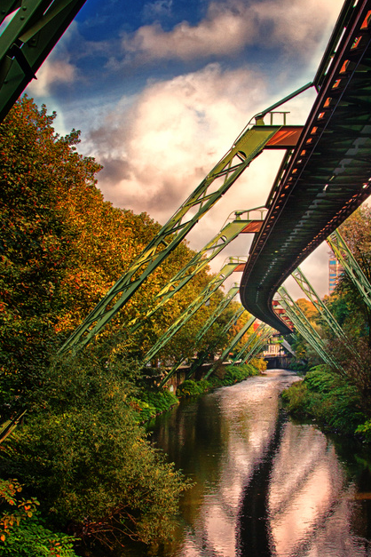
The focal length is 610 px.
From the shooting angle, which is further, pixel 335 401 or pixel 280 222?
pixel 335 401

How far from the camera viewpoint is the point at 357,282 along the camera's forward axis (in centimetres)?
2473

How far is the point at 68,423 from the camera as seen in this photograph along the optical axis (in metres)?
12.8

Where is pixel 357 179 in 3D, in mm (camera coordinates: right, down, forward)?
(4212, -2434, 14749)

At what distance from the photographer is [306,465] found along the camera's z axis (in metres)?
23.3

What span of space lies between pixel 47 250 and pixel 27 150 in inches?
86.6

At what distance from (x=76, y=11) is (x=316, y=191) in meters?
12.3

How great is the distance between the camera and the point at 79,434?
12595 millimetres

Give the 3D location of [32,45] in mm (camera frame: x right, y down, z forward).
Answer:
(-966, -1476, 3965)

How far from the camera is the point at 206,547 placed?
14019 millimetres

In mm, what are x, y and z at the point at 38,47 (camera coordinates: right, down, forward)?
(-936, -1479, 4000)

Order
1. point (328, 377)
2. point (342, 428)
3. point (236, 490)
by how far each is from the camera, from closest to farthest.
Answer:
point (236, 490), point (342, 428), point (328, 377)

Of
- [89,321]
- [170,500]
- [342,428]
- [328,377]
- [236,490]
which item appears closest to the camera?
[170,500]

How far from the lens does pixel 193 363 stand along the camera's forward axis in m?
59.7

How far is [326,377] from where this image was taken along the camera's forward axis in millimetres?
43066

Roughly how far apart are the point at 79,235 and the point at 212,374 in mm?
52698

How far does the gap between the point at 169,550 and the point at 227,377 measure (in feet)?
194

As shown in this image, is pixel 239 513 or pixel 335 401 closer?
pixel 239 513

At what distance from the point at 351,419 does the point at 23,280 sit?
74.1 ft

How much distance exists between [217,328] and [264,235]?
37.2 meters

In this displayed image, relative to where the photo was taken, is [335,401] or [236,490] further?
[335,401]

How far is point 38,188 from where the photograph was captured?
13.4 meters

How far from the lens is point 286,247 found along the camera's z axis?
2435cm
